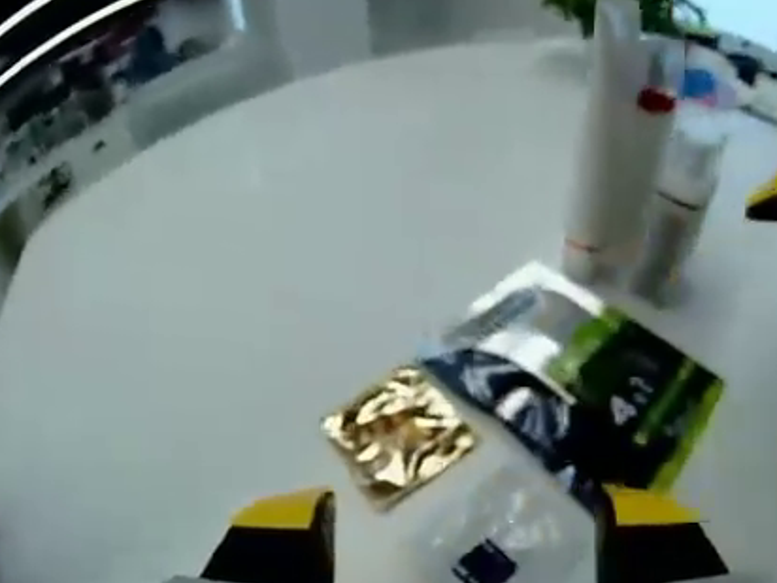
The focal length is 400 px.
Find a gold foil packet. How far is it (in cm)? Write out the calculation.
Location: (402, 433)
Edges: (351, 467), (448, 401)
Size in the image = √((448 - 351)² + (467 - 401)²) = 117 px
Real size ≈ 6.2 cm
Distance from the camera = focal length · real size / size in the image = 400 · 6.2 / 117 = 21.2 cm
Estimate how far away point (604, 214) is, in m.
0.23
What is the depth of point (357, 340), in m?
0.25
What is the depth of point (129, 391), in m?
0.22
